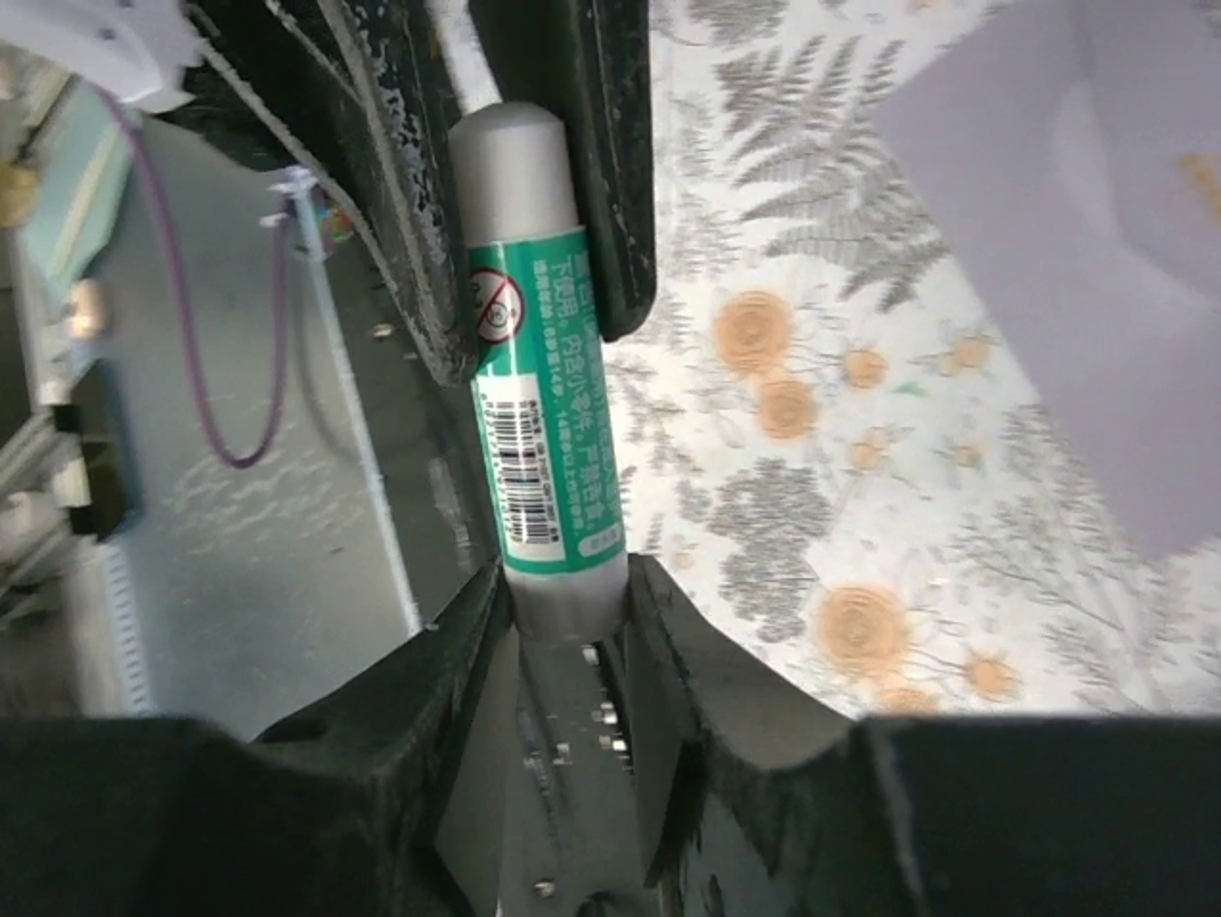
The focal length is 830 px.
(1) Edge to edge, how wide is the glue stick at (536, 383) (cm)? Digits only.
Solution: 1.8
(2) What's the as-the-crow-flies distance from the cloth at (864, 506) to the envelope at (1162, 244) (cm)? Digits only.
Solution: 14.8
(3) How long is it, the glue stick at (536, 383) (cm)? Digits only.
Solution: 7.5
